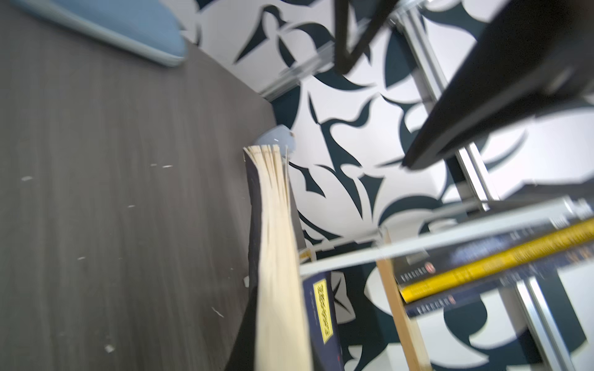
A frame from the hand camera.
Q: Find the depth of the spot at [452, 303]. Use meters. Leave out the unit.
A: 0.223
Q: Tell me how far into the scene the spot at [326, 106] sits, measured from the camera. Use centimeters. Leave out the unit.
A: 60.1
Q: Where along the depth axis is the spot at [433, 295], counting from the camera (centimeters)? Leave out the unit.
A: 23.2
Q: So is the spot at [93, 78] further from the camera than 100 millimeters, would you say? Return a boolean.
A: true
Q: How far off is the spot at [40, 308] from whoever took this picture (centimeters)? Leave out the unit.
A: 14.5
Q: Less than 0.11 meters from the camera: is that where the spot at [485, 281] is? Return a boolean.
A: false
